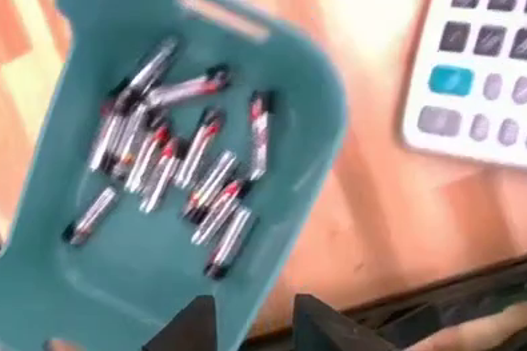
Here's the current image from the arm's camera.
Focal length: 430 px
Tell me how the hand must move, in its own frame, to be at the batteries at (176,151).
3.2cm to the left, 1.3cm up and 17.7cm forward, relative to the hand.
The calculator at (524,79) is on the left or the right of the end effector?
I'd say right.
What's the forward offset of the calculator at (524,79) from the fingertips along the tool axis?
14.5cm along the approach axis.
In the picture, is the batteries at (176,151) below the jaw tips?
No.
